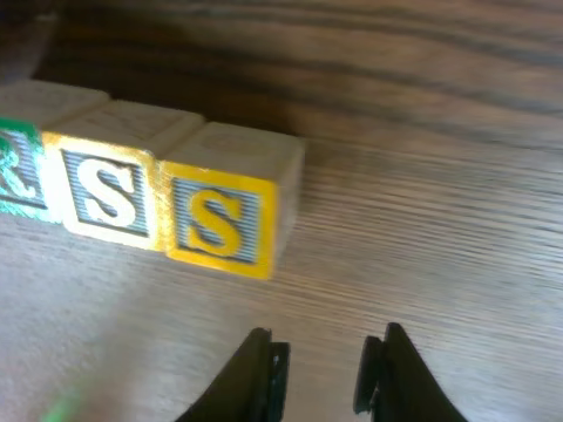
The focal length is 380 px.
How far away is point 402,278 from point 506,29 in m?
0.079

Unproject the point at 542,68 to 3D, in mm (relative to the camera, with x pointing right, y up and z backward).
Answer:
(63, 34, -87)

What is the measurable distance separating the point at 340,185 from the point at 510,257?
0.058 metres

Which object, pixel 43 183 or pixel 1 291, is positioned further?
pixel 1 291

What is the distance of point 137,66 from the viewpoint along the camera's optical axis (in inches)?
4.44

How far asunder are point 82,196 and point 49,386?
0.185 meters

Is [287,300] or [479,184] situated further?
[287,300]

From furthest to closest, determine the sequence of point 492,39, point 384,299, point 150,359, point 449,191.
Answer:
point 150,359
point 384,299
point 449,191
point 492,39

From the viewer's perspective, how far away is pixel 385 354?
7.3cm

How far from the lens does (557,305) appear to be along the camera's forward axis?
119mm

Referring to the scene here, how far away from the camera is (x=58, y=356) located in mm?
210

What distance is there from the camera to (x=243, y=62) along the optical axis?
0.104m

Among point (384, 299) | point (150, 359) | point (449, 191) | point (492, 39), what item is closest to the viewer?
point (492, 39)

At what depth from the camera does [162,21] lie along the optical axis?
4.10 inches

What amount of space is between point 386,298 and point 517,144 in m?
0.066

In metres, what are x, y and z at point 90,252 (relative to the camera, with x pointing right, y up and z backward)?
(-0.078, -0.017, -0.160)

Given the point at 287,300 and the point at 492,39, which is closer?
the point at 492,39

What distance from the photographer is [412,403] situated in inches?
2.26

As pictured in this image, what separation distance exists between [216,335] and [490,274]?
0.113 m

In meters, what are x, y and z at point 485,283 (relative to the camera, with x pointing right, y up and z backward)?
(0.067, -0.024, -0.121)

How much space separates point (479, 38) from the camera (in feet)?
0.286

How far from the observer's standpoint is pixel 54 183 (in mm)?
103

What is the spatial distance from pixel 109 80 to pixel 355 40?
0.074m
